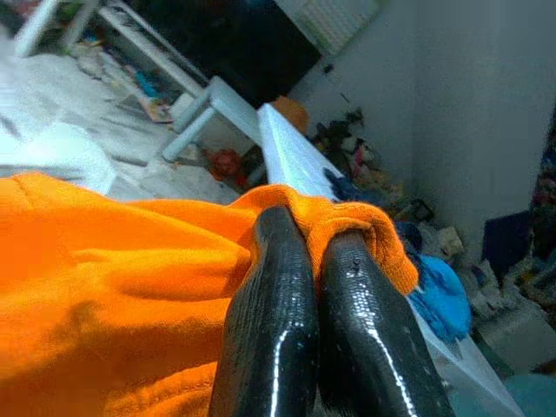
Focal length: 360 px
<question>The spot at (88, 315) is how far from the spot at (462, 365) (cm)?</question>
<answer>77.1</answer>
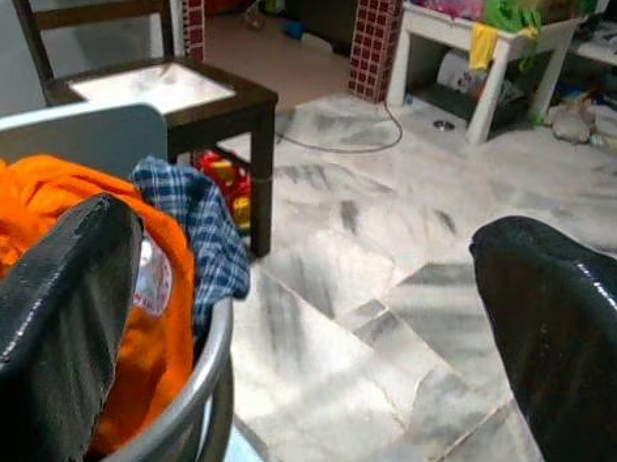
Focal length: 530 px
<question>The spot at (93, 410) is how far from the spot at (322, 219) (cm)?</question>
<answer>137.8</answer>
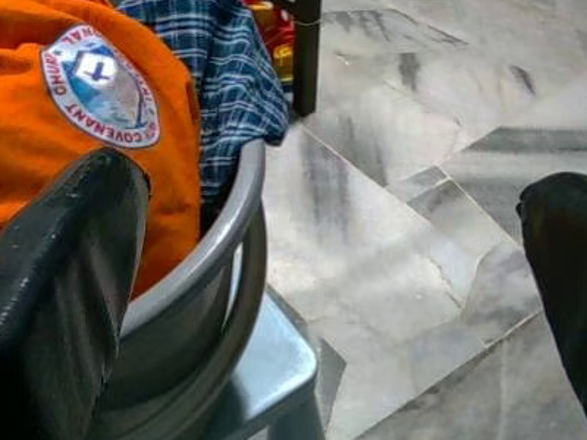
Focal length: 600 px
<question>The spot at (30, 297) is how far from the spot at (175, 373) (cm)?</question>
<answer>35.5</answer>
